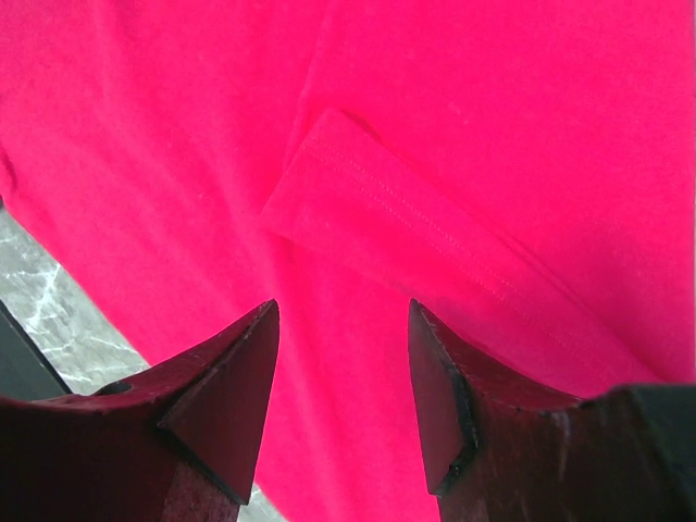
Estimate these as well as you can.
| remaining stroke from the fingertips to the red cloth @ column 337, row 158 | 8.2 cm |
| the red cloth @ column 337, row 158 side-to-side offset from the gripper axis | left by 0.4 cm |
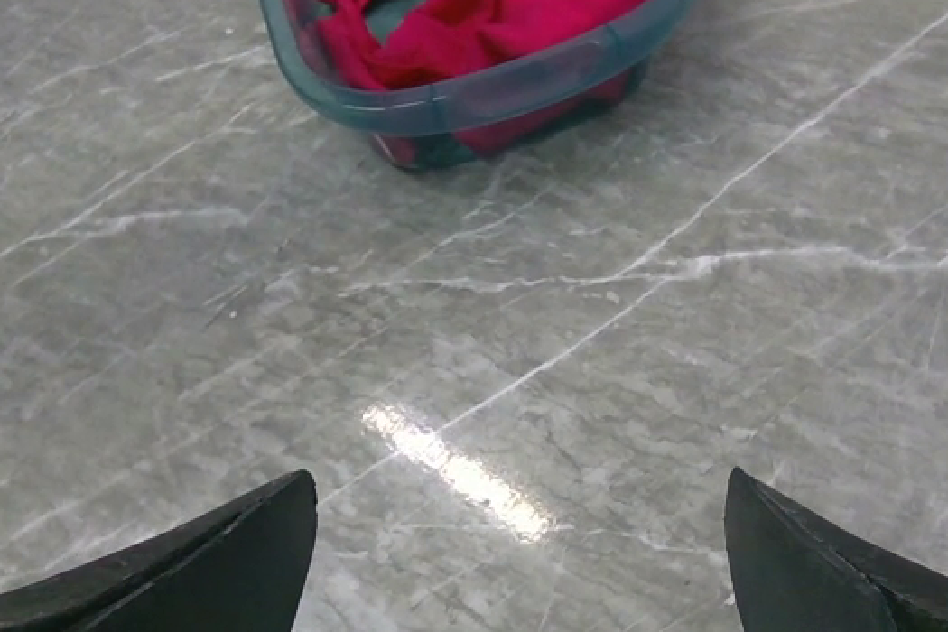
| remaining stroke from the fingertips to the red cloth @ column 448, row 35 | 40.6 cm |
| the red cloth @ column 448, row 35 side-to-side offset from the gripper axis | left by 6.0 cm |
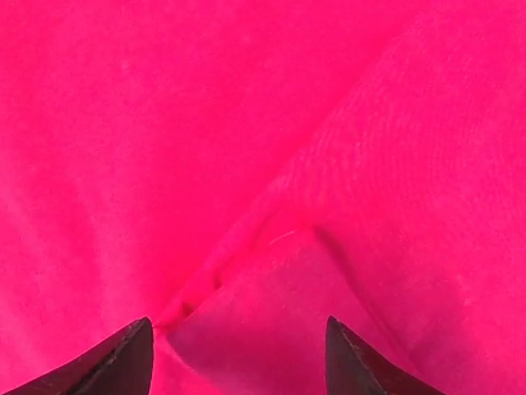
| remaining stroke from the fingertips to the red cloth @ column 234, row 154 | 4.9 cm |
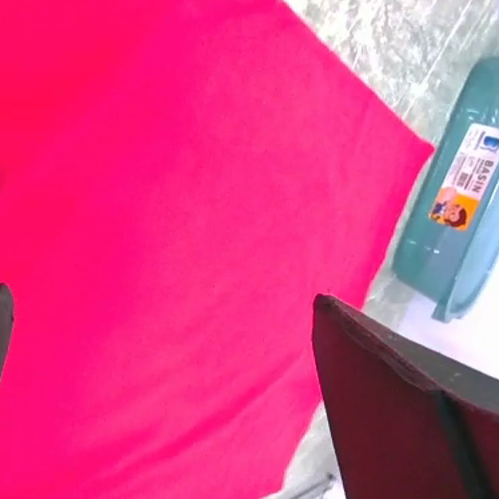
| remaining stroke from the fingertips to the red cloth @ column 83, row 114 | 11.0 cm |
